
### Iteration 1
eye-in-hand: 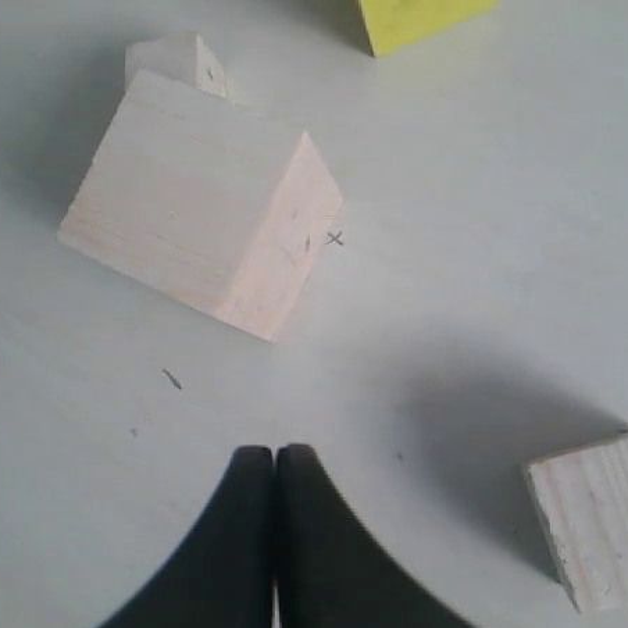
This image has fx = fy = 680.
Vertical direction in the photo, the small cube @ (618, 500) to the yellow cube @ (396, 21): up.
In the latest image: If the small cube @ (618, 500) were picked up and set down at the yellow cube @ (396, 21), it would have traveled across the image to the left.

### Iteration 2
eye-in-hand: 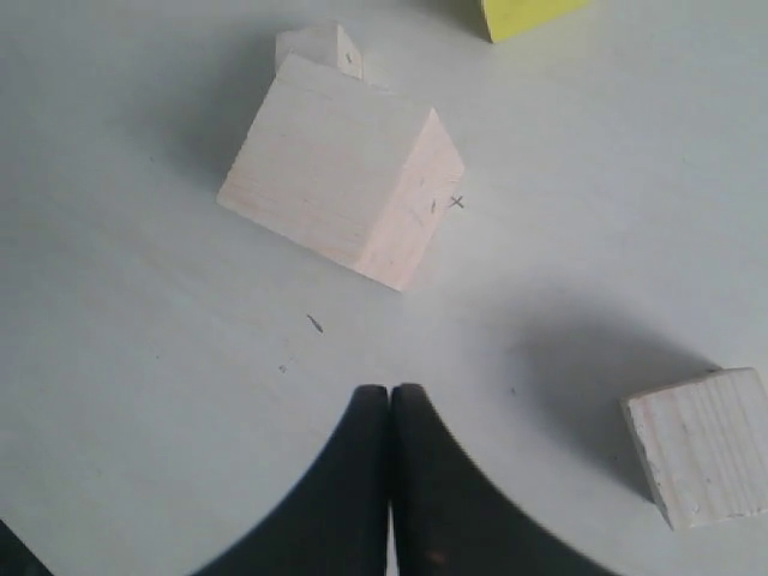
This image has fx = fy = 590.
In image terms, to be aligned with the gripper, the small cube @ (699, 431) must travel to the left.

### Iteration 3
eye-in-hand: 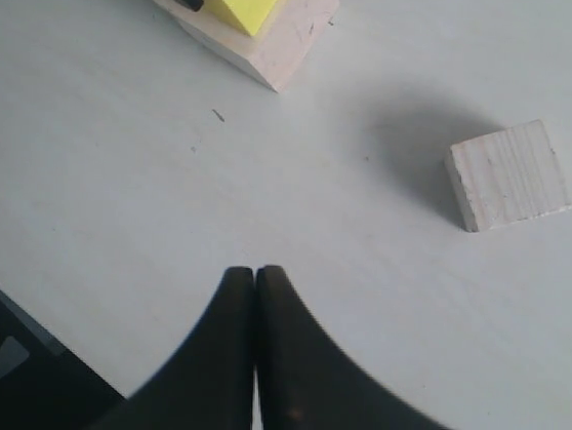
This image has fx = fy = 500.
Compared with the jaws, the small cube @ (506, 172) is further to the right in the image.
